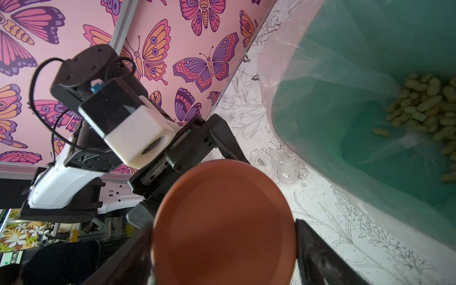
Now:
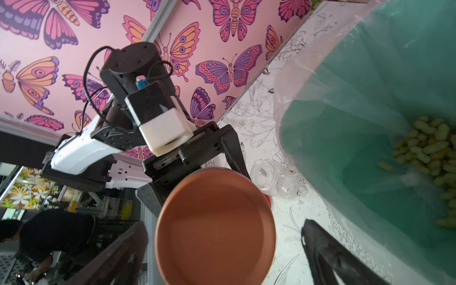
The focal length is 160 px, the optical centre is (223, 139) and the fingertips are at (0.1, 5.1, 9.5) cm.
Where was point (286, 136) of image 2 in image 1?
[279, 121]
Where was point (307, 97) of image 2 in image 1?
[295, 75]
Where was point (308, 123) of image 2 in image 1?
[300, 103]
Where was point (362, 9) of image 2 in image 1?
out of view
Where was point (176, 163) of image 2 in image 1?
[167, 172]
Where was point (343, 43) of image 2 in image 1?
[324, 9]
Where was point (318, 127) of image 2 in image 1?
[311, 105]
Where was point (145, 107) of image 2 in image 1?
[107, 113]
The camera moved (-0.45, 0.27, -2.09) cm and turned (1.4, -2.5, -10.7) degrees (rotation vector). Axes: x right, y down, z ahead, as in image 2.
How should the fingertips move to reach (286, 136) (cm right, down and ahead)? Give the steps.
In image 1: (279, 121)
Lens distortion: small
Corrected for the turn = (279, 121) rotated by (-1.4, 2.5, 10.7) degrees = (289, 136)
Parallax in x = 289 - 286 = 3 px, too small to triangulate
Depth ≈ 20.4 cm
Right of the camera ≈ 7.9 cm
Down from the camera ≈ -0.3 cm
Offset = (right, down, depth) - fingertips = (7.9, -0.3, 20.4) - (0.1, 5.1, 9.5) = (7.8, -5.4, 10.9) cm
Between the fingers? no
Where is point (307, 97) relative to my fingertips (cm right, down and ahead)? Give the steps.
In image 1: (295, 75)
Lens distortion: small
Corrected for the turn = (295, 75) rotated by (-1.4, 2.5, 10.7) degrees = (313, 93)
Parallax in x = 313 - 307 = 6 px, too small to triangulate
Depth ≈ 20.0 cm
Right of the camera ≈ 10.5 cm
Down from the camera ≈ -4.9 cm
Offset = (right, down, depth) - fingertips = (10.5, -4.9, 20.0) - (0.1, 5.1, 9.5) = (10.4, -10.0, 10.5) cm
Between the fingers? no
